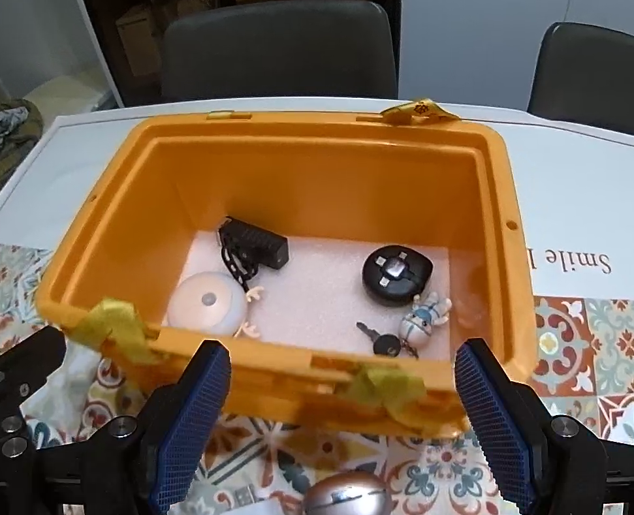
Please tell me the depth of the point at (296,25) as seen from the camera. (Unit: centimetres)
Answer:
It's about 53.2 cm away.
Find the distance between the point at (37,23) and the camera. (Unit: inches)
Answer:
Depth: 44.9 in.
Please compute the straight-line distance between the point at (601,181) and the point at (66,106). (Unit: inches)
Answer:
Around 60.0 in, point to point.
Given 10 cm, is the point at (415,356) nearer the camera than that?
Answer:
No.
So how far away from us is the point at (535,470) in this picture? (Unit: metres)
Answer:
0.063 m.
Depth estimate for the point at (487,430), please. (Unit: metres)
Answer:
It's roughly 0.087 m from the lens.
